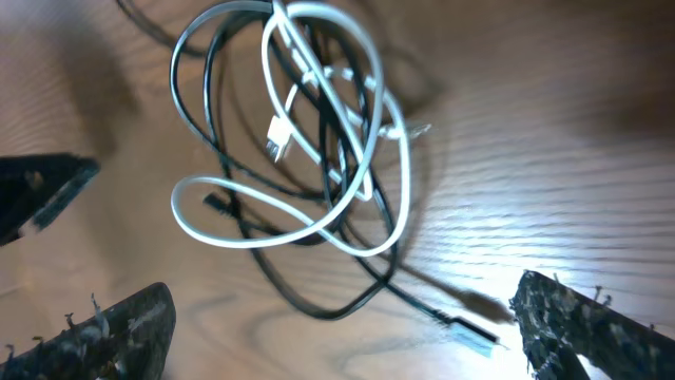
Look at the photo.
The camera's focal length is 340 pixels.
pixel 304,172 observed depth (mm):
211
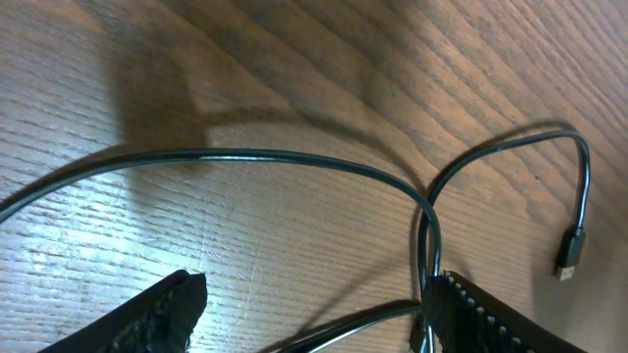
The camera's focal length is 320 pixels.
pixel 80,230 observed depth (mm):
115
